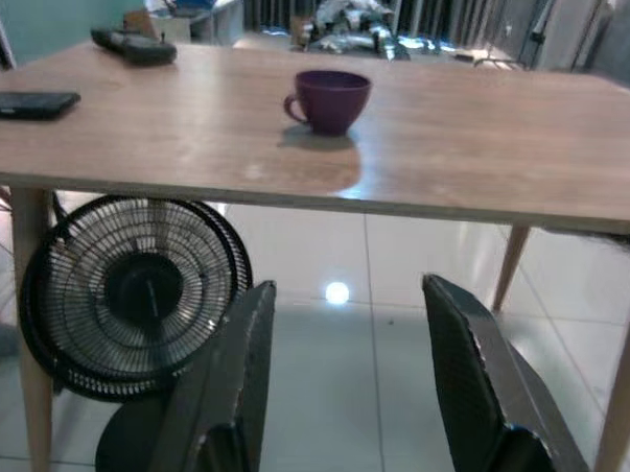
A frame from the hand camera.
what is distance of the black floor fan at column 133, row 302 to the camera
Write 'skip' for anything that's not in the picture. About 642 mm.
What's the depth of the spot at pixel column 466, row 453 in this frame? About 77 mm.
I need to know which is nearer the camera, the spot at pixel column 462, row 305 or the spot at pixel column 68, row 232. The spot at pixel column 462, row 305.
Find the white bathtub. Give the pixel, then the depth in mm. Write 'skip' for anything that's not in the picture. skip
